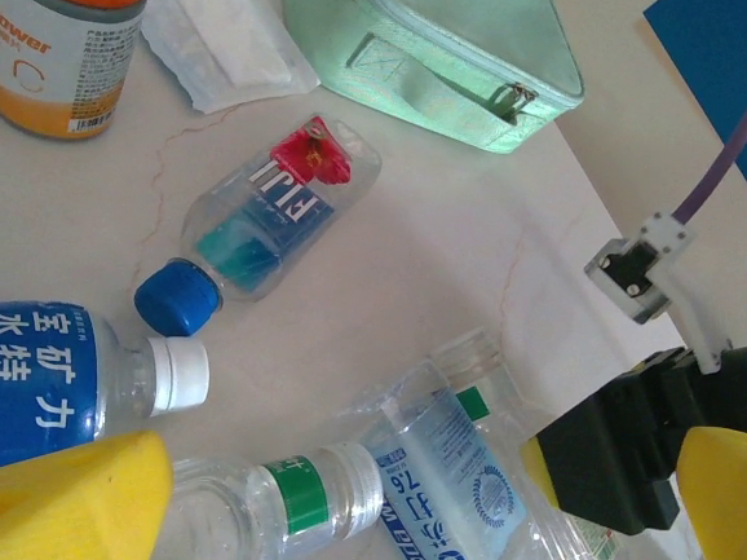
Suppose the camera faces due south. Is the orange-capped jar at (71, 35) on the east or west side of the green-banded bottle at (295, 501)?
Options: west | east
east
Reading this image like a line of English text, which would you reach first, the orange-capped jar at (71, 35) or the green-banded bottle at (295, 501)?
Options: the green-banded bottle | the orange-capped jar
the orange-capped jar
If pixels are streamed from the bottom row upward, does the orange-capped jar at (71, 35) arrive before the green-banded bottle at (295, 501)?
Options: yes | no
no
